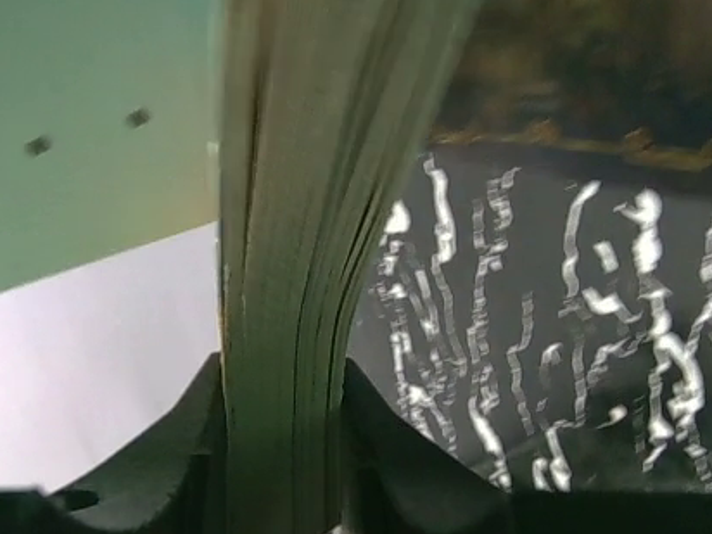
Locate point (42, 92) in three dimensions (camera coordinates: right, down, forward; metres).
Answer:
(-0.095, -0.053, 0.196)

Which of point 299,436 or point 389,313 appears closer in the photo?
point 299,436

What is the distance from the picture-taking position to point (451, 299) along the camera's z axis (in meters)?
0.372

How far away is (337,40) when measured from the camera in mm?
90

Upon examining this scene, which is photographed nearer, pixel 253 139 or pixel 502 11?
pixel 253 139

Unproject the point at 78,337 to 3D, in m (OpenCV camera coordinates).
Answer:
(-0.286, 0.073, 0.674)

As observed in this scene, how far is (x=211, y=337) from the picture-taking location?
2.461ft

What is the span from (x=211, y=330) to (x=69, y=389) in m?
0.163

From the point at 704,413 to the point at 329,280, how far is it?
18.5 cm

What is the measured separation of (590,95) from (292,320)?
101 mm

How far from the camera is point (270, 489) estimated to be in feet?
0.362

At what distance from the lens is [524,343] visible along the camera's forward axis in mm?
322

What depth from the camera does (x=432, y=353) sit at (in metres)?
0.421

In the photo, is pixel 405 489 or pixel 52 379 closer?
pixel 405 489

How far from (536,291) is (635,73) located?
158mm

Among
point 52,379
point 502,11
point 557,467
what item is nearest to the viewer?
point 502,11

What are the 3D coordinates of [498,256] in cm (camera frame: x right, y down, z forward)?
(6.4, -0.5, 31.7)

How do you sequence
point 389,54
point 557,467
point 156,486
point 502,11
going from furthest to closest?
1. point 557,467
2. point 502,11
3. point 389,54
4. point 156,486

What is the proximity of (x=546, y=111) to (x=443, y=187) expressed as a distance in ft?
0.530

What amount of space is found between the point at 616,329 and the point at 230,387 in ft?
0.643

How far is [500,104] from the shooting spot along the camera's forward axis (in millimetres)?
197

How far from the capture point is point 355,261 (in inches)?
4.07

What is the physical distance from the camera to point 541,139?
0.607 feet
